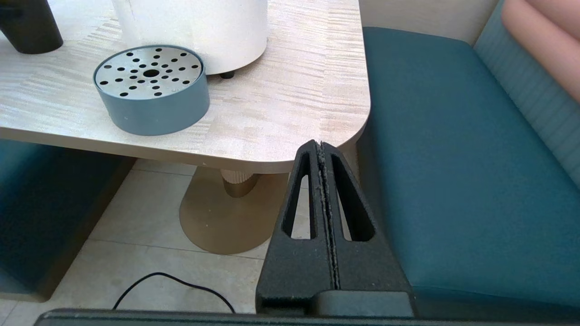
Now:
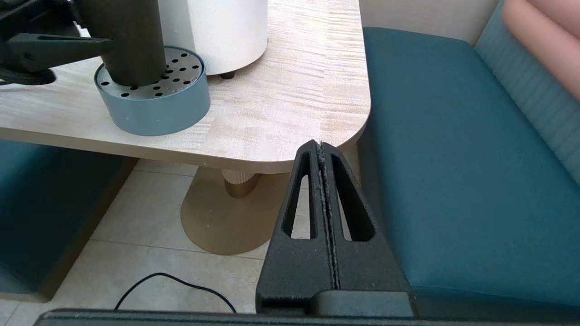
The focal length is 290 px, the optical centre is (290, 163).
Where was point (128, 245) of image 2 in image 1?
[127, 244]
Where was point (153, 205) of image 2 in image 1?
[152, 205]
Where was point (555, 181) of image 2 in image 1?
[554, 182]
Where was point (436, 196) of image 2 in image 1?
[435, 196]
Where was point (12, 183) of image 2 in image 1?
[10, 182]
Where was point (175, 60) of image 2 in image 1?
[174, 60]
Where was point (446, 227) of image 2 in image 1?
[445, 227]
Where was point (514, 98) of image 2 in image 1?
[513, 99]
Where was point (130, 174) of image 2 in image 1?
[128, 173]
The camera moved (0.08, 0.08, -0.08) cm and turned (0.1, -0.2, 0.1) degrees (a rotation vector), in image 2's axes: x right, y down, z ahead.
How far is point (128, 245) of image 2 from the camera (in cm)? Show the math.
In image 1: (127, 244)
Lens distortion: small
With the camera's turn undone = (127, 244) rotated by (-0.1, 0.2, -0.1) degrees = (128, 245)
Shift in x = 128 - 128 = 0 px, too small to triangulate
Depth by eye: about 100.7 cm
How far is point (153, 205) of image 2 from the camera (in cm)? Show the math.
In image 1: (152, 205)
Lens distortion: small
With the camera's turn undone = (152, 205) rotated by (-0.1, 0.2, -0.1) degrees = (153, 206)
Shift in y = 206 - 205 = 1 px, too small to triangulate
Depth by eye: about 112.3 cm
